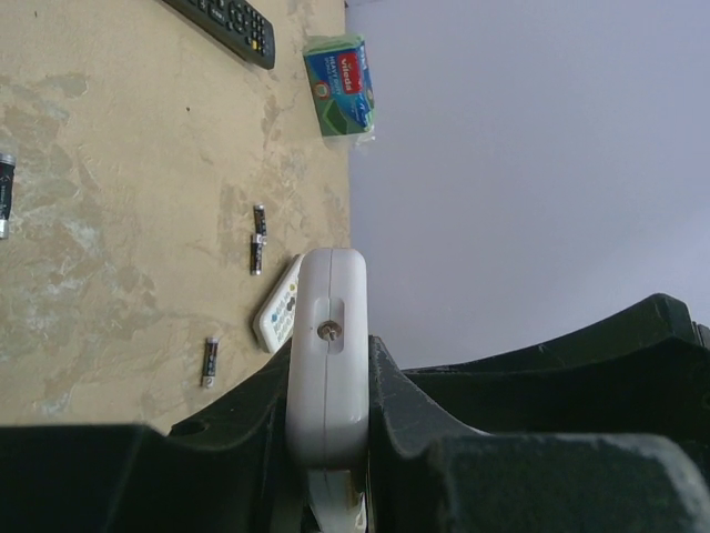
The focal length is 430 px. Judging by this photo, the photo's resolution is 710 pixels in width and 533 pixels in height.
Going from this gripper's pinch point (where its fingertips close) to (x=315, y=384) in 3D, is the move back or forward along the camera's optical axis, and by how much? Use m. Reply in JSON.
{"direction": "back", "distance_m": 0.061}

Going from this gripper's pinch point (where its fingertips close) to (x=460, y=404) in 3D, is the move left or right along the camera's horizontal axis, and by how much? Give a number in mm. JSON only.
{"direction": "right", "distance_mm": 52}

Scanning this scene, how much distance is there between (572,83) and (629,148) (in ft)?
0.46

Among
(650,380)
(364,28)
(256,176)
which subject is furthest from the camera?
(364,28)

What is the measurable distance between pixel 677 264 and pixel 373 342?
2.364 ft

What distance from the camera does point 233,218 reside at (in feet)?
1.38

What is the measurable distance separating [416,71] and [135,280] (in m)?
0.66

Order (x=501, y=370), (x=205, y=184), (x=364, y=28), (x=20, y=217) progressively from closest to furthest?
(x=501, y=370) → (x=20, y=217) → (x=205, y=184) → (x=364, y=28)

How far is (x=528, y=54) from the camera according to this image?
72.9cm

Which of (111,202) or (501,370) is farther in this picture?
(111,202)

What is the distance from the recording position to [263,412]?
0.263 feet

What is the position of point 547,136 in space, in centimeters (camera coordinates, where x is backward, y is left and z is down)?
(-71.9, -31.0, -22.4)

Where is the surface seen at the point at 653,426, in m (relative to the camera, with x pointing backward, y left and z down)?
(-0.143, -0.097, 0.052)

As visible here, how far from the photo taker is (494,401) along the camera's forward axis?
0.18 m

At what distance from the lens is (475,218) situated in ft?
2.47

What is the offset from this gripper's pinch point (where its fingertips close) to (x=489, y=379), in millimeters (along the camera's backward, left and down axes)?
(-27, -60, 20)

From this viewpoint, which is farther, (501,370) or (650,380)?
(501,370)

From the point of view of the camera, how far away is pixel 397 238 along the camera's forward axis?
790 mm

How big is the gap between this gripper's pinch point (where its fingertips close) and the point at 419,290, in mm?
642

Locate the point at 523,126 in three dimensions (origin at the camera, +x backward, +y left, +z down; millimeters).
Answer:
(-730, -273, -244)

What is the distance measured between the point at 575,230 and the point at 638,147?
159mm

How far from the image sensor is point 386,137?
79.6 cm

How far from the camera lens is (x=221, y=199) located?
40.1cm

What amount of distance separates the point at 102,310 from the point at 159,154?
12.4 centimetres

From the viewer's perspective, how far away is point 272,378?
100 millimetres

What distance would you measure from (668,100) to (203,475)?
843 mm
